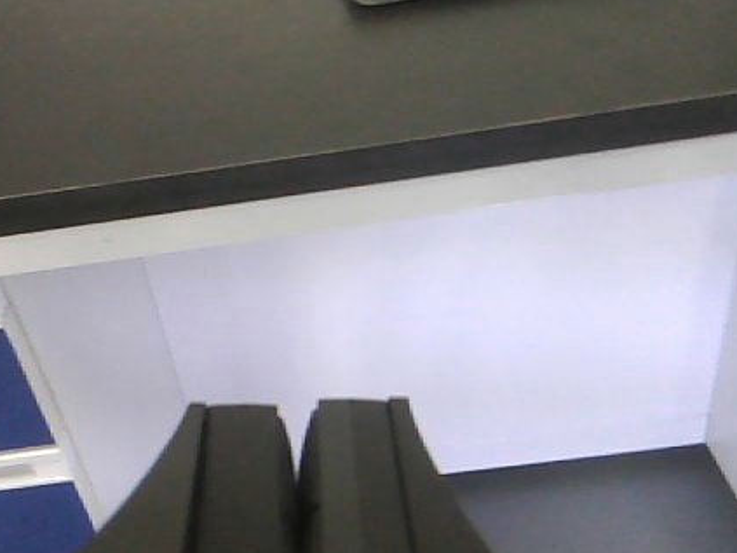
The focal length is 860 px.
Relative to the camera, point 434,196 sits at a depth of 18.6 in.
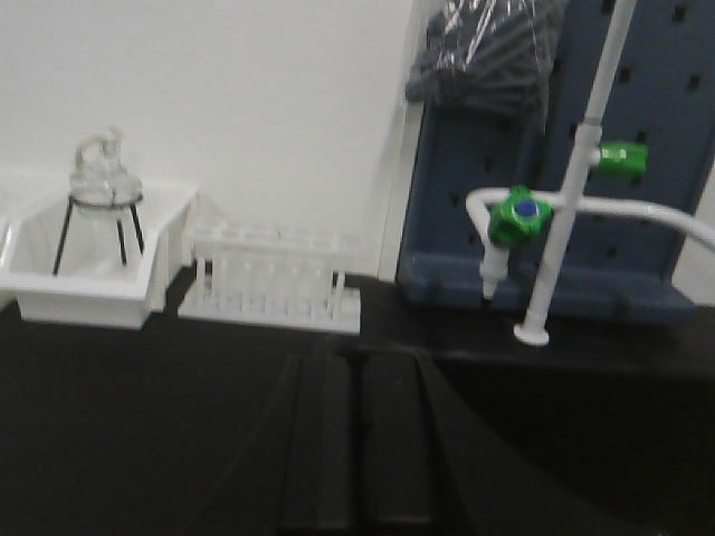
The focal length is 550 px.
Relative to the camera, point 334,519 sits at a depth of 2.8 in.
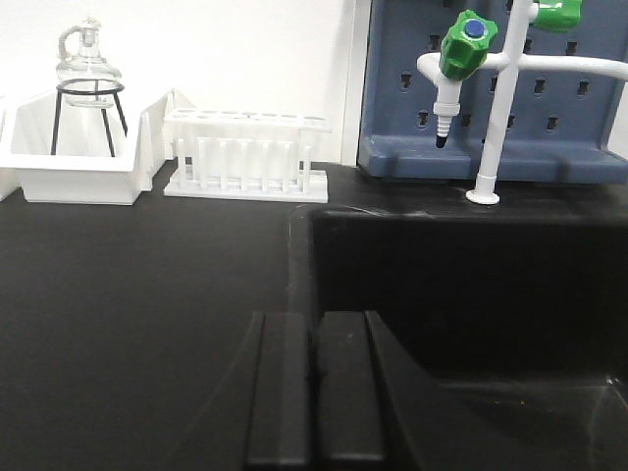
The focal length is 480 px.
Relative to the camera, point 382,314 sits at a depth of 27.6 in.
